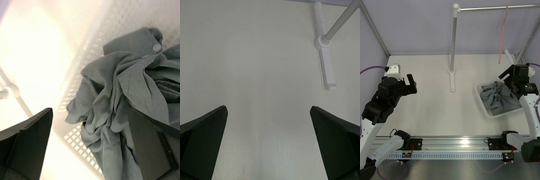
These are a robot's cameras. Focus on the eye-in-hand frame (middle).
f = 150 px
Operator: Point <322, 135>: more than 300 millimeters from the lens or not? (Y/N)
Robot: N
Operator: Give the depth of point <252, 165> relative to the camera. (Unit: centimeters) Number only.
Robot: 40.2
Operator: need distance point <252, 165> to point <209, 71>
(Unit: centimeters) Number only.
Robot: 31.5
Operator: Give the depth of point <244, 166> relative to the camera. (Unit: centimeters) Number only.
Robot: 39.9
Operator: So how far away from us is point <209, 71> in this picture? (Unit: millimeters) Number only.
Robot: 471
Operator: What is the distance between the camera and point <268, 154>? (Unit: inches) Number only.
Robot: 16.3
